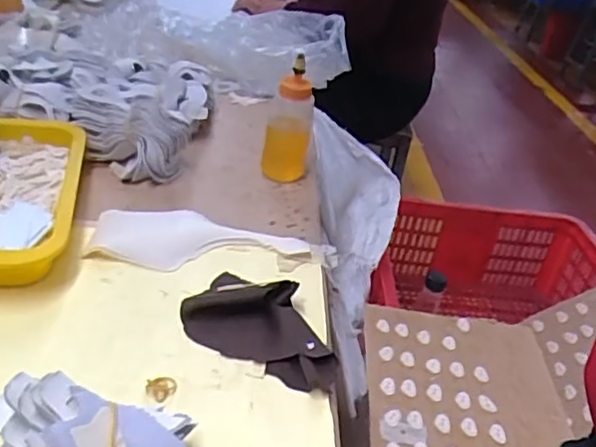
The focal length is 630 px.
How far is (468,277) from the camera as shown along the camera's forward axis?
125.8 centimetres

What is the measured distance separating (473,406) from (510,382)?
7.6cm

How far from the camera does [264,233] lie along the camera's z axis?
0.62 metres

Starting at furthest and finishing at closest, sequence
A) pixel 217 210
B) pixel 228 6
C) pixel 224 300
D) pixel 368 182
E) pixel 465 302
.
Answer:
pixel 228 6 → pixel 465 302 → pixel 368 182 → pixel 217 210 → pixel 224 300

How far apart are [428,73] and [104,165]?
3.378 ft

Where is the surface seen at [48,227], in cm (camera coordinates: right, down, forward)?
(-20.6, 0.3, 51.8)

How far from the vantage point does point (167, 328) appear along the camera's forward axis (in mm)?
492

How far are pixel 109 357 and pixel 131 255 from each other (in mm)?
119

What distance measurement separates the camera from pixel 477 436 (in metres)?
0.70

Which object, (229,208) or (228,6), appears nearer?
(229,208)

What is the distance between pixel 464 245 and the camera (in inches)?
48.43

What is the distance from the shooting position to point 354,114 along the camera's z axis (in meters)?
1.30

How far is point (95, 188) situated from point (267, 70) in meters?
0.42

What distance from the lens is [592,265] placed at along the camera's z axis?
44.40 inches

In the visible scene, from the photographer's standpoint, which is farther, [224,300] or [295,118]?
[295,118]

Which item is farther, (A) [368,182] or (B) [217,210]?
(A) [368,182]

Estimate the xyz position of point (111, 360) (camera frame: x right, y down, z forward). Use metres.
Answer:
(-0.136, 0.099, 0.457)

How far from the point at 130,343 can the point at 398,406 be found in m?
0.37

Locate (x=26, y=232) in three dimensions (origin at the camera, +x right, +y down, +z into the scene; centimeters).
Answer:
(-22.1, 0.7, 51.1)

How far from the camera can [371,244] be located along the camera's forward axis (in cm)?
92.9

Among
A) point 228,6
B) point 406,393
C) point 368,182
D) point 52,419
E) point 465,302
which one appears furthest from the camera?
point 228,6

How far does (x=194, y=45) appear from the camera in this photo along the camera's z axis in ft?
3.68

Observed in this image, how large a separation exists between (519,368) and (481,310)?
1.377 feet
